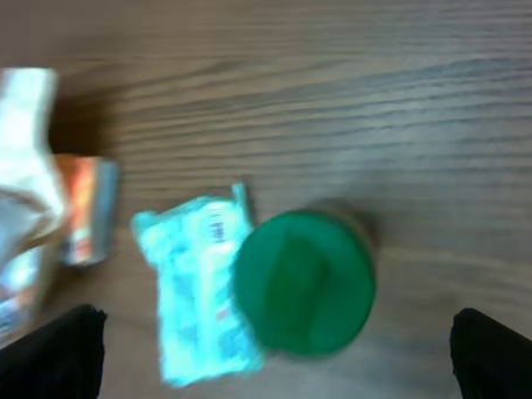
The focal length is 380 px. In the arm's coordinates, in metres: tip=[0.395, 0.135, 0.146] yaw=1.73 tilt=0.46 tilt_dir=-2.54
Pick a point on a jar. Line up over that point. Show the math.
Jar: pixel (305, 283)
Spot straight below the gripper: (321, 265)
Offset right in the image ≈ -0.008 m
Offset up in the image ≈ -0.009 m
Image right, in the arm's axes = (cos(yaw), sin(yaw)) = (cos(1.73), sin(1.73)) = (-0.159, 0.987)
Image up, in the arm's axes = (-sin(yaw), cos(yaw)) = (-0.987, -0.159)
Move = offset right × image right + offset up × image up = -0.008 × (-0.159, 0.987) + (-0.009) × (-0.987, -0.159) = (0.010, -0.006) m
Goal = tip + move = (0.395, 0.135) + (0.010, -0.006) = (0.405, 0.129) m
Length of the move = √(0.010² + (-0.006)²) = 0.012 m
Lined up before moving (within 0.02 m)? 0.012 < 0.02, so yes
